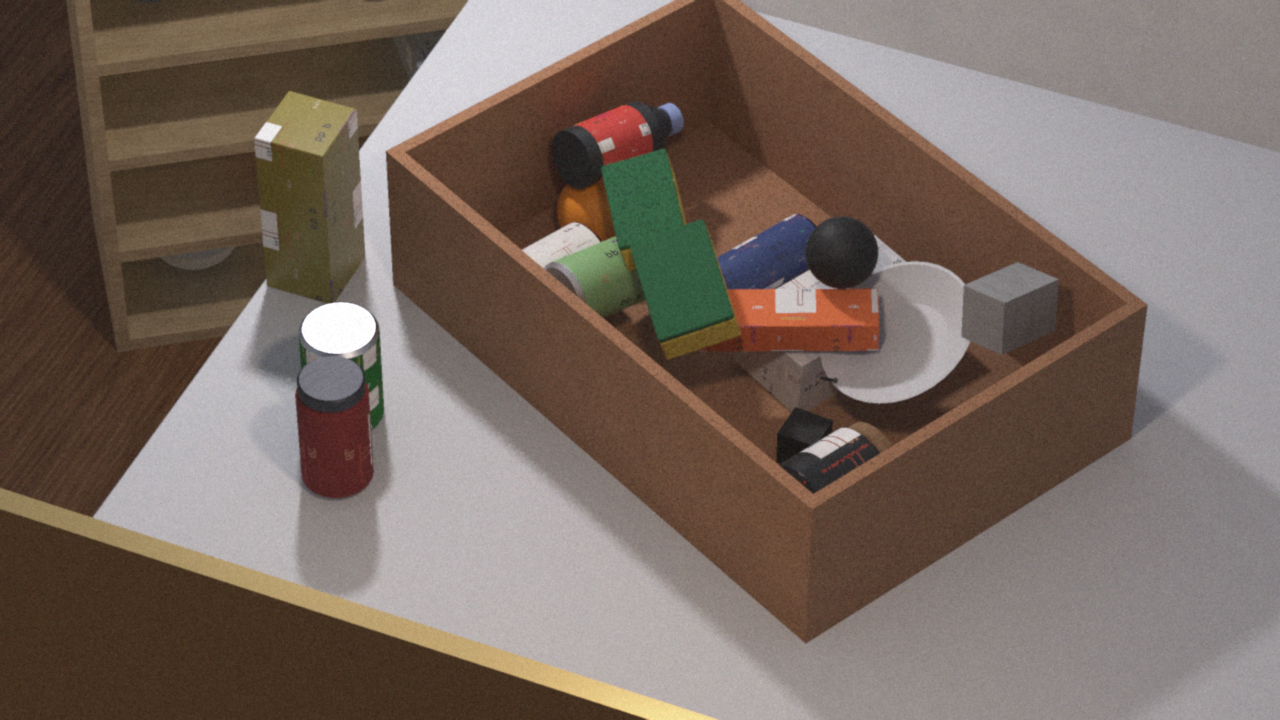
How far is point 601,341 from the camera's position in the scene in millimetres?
3564

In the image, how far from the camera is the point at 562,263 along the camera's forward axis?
3702 mm

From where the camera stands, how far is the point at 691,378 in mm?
3754

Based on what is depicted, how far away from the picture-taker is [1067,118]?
403.0cm

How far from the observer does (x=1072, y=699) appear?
136.70 inches

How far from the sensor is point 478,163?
12.509ft

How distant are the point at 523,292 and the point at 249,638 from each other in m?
0.624

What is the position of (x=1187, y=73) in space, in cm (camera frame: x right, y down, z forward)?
(54.3, -28.4, 397.5)

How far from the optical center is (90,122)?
4834mm

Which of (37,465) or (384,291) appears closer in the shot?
(384,291)

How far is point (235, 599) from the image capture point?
10.145 ft

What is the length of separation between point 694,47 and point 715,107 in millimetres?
85

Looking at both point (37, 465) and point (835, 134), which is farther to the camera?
point (37, 465)

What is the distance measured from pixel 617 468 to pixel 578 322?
0.153 metres

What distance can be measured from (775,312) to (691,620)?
308mm

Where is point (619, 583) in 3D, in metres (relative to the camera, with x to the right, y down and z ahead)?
(-0.018, 0.199, 3.570)

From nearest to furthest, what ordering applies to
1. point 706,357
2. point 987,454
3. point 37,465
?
1. point 987,454
2. point 706,357
3. point 37,465

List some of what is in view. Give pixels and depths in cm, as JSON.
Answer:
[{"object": "box", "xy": [803, 320], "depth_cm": 364.9}, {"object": "block", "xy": [1009, 308], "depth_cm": 356.5}]
